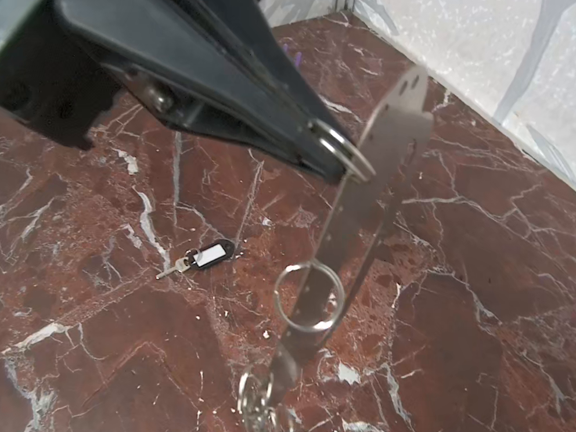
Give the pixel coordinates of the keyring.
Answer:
[344,226]

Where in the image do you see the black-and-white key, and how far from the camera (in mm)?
(202, 257), 397 mm

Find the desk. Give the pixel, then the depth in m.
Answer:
(562, 359), 0.348 m

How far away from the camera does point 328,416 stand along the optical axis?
1.022 ft

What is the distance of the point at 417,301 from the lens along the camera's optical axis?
1.242 ft

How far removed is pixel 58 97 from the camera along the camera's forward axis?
4.67 inches

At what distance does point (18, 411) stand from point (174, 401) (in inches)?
4.72

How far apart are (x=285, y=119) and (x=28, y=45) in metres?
0.066

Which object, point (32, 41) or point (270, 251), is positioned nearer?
point (32, 41)

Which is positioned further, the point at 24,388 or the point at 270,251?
the point at 270,251

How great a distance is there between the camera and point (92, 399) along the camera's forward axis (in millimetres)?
313

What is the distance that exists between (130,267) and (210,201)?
0.110m

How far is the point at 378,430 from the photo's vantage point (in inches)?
12.07

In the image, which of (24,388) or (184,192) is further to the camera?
(184,192)

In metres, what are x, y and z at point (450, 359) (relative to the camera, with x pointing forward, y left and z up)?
(0.344, -0.144, -0.120)

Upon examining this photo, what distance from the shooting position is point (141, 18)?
98mm

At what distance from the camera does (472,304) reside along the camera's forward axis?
0.379m

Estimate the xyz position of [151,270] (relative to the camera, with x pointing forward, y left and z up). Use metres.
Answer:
(0.390, 0.135, -0.051)

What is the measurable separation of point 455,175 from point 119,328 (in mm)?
411

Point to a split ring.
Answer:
(350, 157)

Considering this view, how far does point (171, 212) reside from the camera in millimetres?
436
